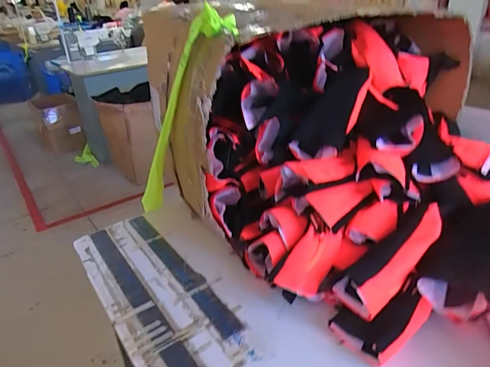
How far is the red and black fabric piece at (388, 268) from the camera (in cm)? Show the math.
Endpoints: (345, 306), (439, 212)
True size ≈ 21.1 cm
Size in the image = √((439 - 345)² + (306 - 212)²) = 133 px
Focal length ≈ 370 px
Depth = focal length · true size / size in the image = 370 · 21.1 / 133 = 58.7 cm
